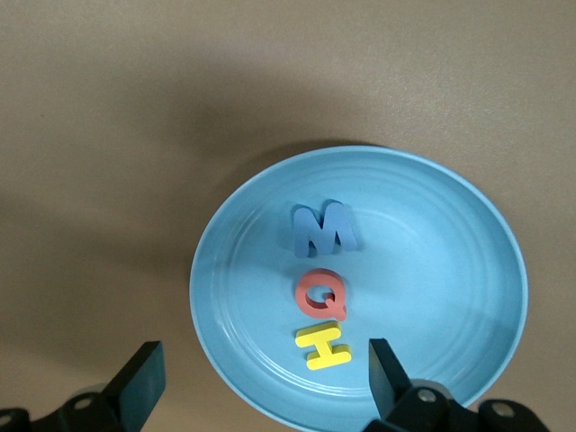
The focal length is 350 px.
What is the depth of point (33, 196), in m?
0.234
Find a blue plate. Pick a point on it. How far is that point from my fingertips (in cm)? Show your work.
Where the fingertips would meet: pixel (267, 344), depth ≈ 16.4 cm
Blue plate: pixel (435, 274), depth ≈ 21.7 cm
Ahead = object depth − fingertip depth = 21.7 − 16.4 = 5.3 cm
Right of the fingertips ≈ 10.1 cm
Down from the fingertips ≈ -2.4 cm
Distance = √(ahead² + right² + down²) = √(5.3² + 10.1² + (-2.4)²) = 11.7 cm
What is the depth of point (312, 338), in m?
0.231
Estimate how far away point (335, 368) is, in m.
0.242
